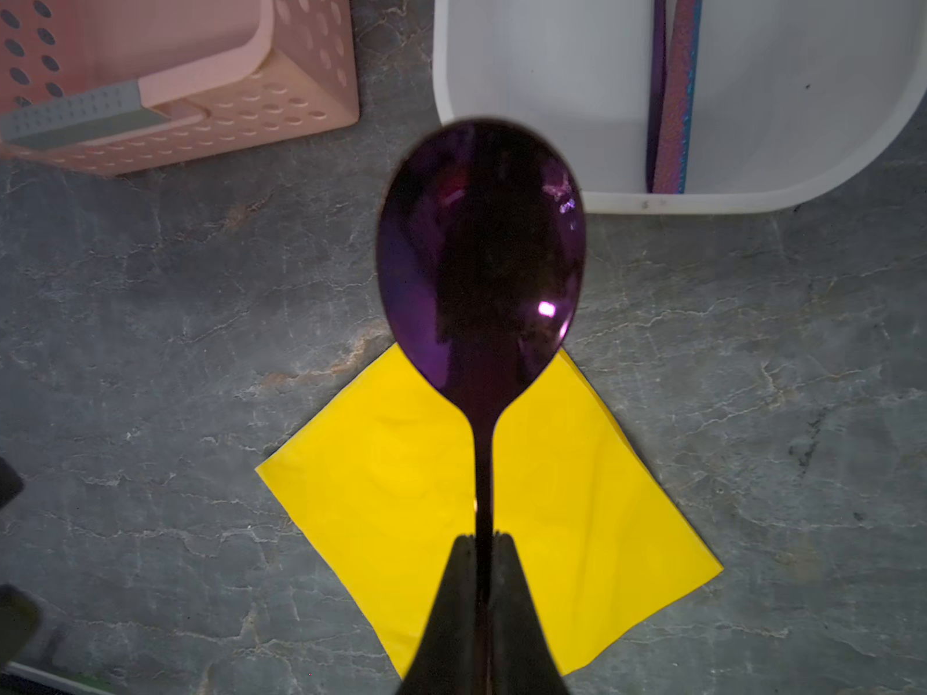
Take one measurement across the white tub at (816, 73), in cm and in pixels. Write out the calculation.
Real size ~ 15.7 cm
Edges: (437, 107), (916, 107)
Apparent size = 916 - 437 = 479 px
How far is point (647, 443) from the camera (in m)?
0.21
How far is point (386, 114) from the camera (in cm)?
22.2
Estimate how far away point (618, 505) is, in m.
0.21
